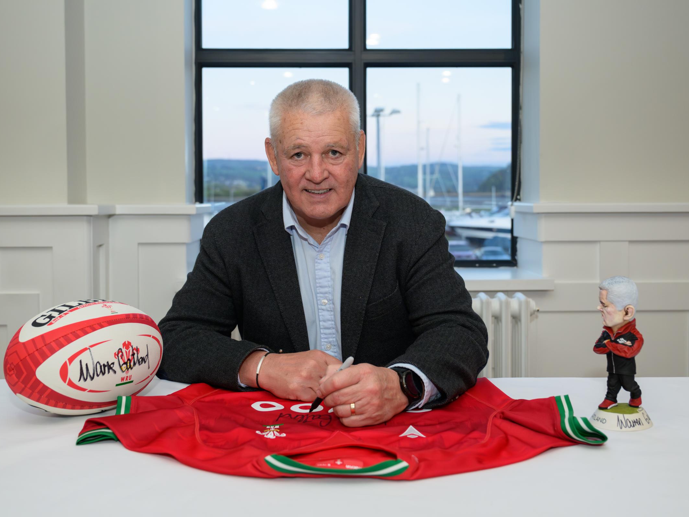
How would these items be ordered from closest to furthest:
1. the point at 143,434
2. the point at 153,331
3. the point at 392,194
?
the point at 143,434 → the point at 153,331 → the point at 392,194

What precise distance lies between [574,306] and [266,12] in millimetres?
2053

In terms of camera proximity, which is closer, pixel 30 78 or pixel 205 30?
pixel 30 78

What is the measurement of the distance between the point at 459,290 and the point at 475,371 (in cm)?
26

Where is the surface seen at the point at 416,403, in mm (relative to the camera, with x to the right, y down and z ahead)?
(141, 284, 1233)

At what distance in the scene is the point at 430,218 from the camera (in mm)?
1707

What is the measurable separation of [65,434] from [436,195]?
8.24ft

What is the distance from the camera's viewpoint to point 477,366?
1.36 metres

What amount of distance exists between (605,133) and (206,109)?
6.34ft

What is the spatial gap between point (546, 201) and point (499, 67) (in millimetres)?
806

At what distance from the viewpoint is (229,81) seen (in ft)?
10.6

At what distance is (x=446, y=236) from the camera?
329 cm

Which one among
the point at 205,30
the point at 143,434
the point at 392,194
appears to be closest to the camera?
the point at 143,434

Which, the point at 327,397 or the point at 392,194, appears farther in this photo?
the point at 392,194

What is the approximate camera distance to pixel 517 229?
3.14 m

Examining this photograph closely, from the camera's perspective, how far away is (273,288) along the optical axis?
5.40 feet

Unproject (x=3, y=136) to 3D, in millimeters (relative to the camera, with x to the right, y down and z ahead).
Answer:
(-1365, -489, 2500)

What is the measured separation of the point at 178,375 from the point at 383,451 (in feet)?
2.06

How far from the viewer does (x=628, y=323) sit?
3.48ft

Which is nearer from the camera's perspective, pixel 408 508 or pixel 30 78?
pixel 408 508

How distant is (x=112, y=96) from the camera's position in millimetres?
2763

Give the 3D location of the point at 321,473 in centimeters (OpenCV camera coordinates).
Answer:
(-3, 29, 85)

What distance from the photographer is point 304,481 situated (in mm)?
878
